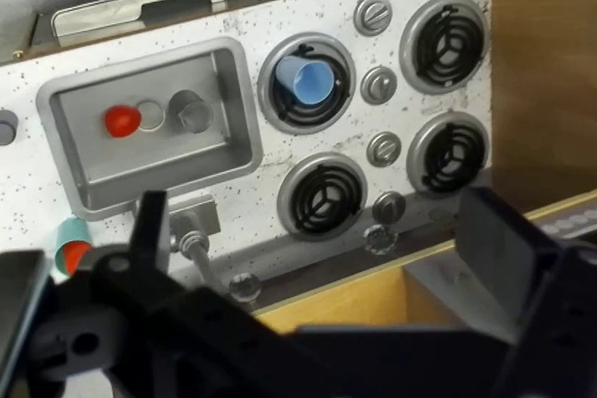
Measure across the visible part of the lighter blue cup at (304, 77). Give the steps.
True size: about 4.8 cm
Opposite edges: (300, 102), (308, 59)
Size in the image = sqrt((308 - 300)^2 + (102 - 59)^2) = 44 px
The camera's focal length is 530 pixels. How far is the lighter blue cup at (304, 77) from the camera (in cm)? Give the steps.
Depth = focal length * true size / size in the image = 530 * 4.8 / 44 = 57.8 cm
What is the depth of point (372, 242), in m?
0.69
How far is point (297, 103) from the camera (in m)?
0.66
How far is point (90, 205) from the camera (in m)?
0.66
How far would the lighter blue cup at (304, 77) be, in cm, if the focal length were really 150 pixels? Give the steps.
Depth = focal length * true size / size in the image = 150 * 4.8 / 44 = 16.4 cm
